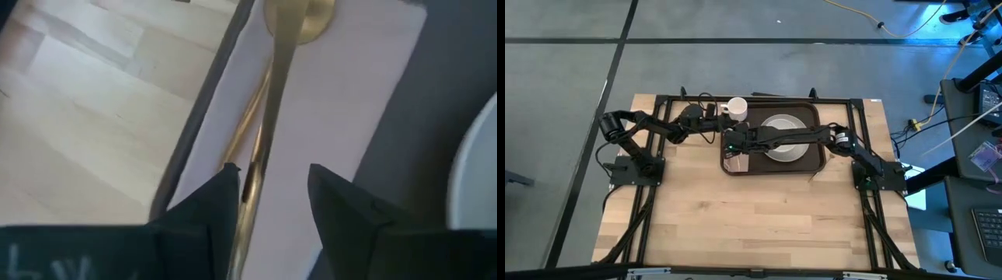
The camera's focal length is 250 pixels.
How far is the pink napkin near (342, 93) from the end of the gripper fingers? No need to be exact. Approx. 11 centimeters
